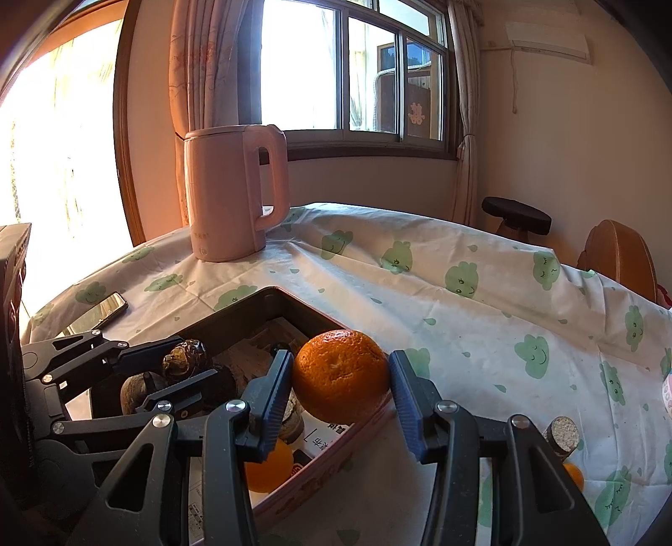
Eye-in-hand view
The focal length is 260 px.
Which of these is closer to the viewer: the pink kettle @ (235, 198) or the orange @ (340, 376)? the orange
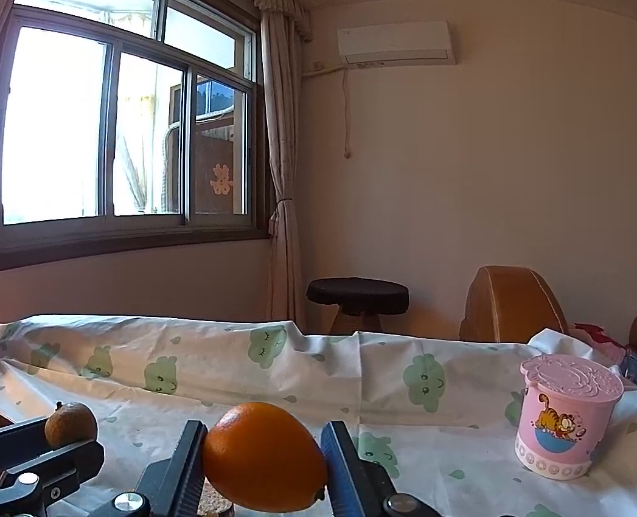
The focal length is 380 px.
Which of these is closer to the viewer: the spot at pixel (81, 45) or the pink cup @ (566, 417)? the pink cup @ (566, 417)
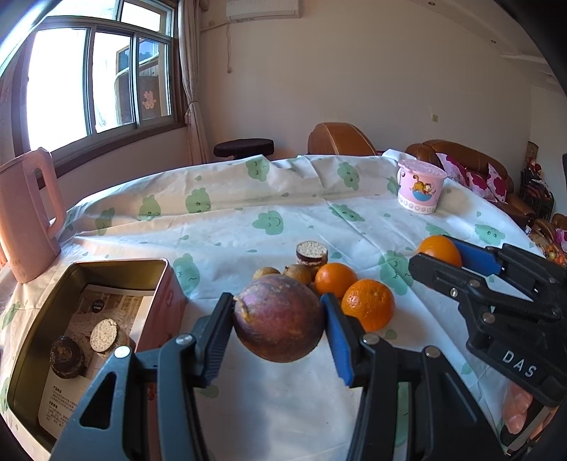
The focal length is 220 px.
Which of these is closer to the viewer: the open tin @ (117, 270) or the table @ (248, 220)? the open tin
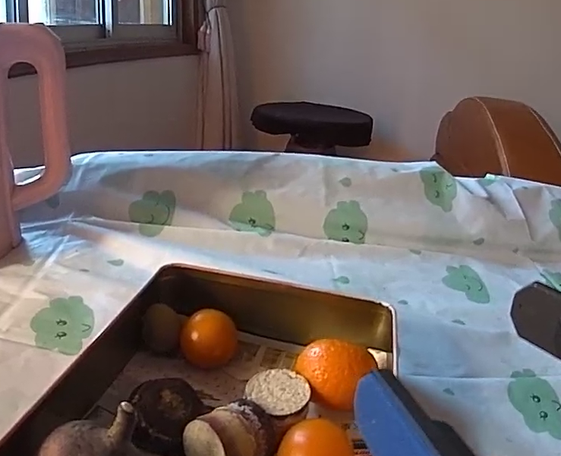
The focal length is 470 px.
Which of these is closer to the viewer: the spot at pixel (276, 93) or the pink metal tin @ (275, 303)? the pink metal tin @ (275, 303)
